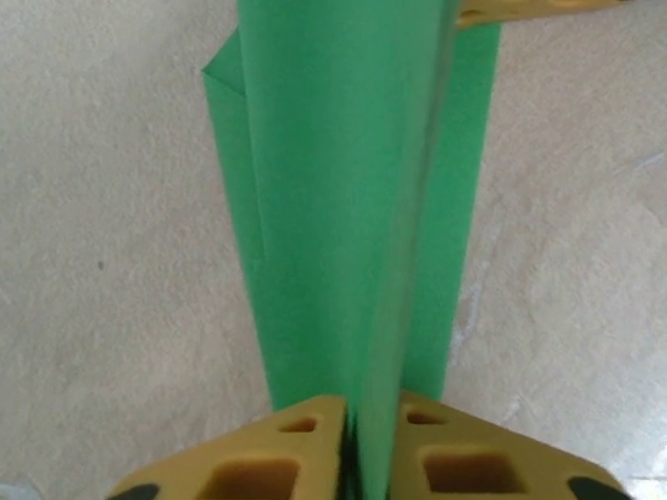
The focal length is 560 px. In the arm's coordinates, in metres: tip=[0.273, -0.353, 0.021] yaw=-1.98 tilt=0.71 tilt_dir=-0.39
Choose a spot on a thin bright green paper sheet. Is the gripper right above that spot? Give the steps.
Thin bright green paper sheet: pixel (348, 154)
Spot straight below the gripper: (358, 413)
Gap right in the image ≈ -0.002 m
Gap up in the image ≈ 0.046 m
Image right, in the arm's axes = (cos(yaw), sin(yaw)) = (cos(-1.98), sin(-1.98)) = (-0.398, -0.917)
Image up, in the arm's axes = (-sin(yaw), cos(yaw)) = (0.917, -0.398)
Move = gap right · image right + gap up · image up = -0.002 · (-0.398, -0.917) + 0.046 · (0.917, -0.398) = (0.043, -0.016) m
New position = tip + move = (0.273, -0.353) + (0.043, -0.016) = (0.316, -0.369) m
Length of the move = √(0.043² + (-0.016)²) = 0.046 m
Lined up (within 0.02 m)? 0.046 ≥ 0.02, so no
